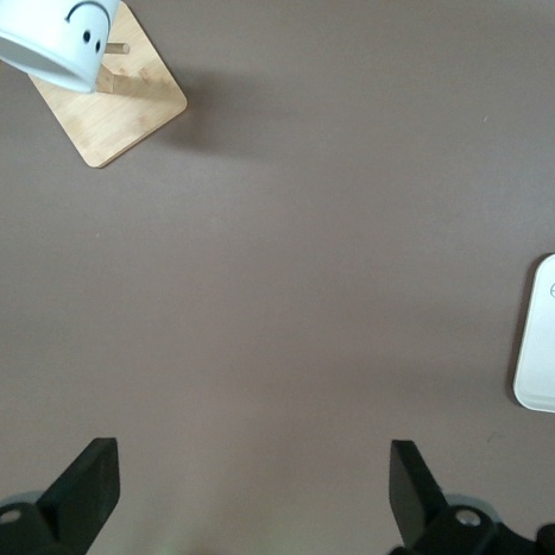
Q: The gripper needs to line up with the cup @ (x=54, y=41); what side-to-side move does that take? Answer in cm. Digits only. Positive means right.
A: -15.8
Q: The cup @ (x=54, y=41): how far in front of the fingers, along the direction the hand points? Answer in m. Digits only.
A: 0.192
